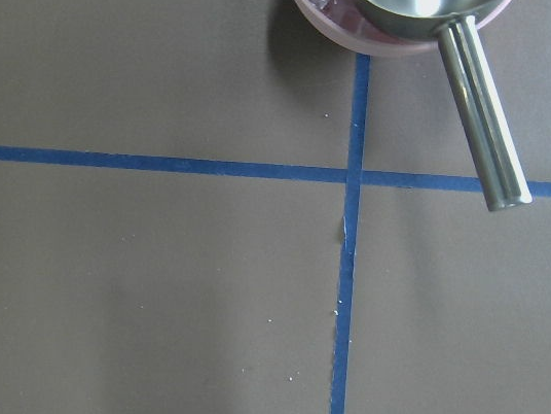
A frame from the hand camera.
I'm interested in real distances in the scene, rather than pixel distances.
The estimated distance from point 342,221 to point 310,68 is 11.0 cm.
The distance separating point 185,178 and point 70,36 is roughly 12.9 cm.
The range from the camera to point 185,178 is 33.3 cm.
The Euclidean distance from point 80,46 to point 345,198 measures 21.4 cm.
